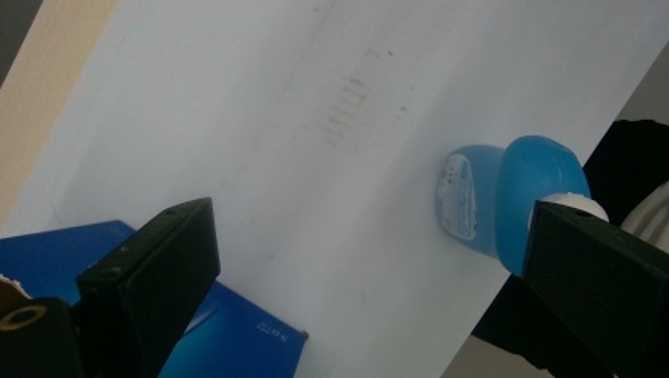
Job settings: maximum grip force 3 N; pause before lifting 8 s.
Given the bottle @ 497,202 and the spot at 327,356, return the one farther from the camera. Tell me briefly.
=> That's the spot at 327,356.
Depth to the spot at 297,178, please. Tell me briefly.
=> The spot at 297,178 sits about 35.5 centimetres away.
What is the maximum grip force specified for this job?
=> 3 N
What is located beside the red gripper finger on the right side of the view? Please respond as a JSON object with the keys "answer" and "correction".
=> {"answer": "a blue bottle with a white cap", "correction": "The gripper finger on the right is black, not red."}
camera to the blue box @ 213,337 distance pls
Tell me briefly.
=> I'd estimate 27.9 centimetres.
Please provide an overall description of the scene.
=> The photo shows a white surface with some faint marks, viewed at a tilt between two black gripper fingers. A blue bottle with a white cap is near the right finger, and a flat blue package lies partly behind the left finger. Some dark material and a pale, rounded object are visible beyond the surface at the right.
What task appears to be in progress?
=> The gripper appears to be approaching items on a surface, possibly to pick one up.
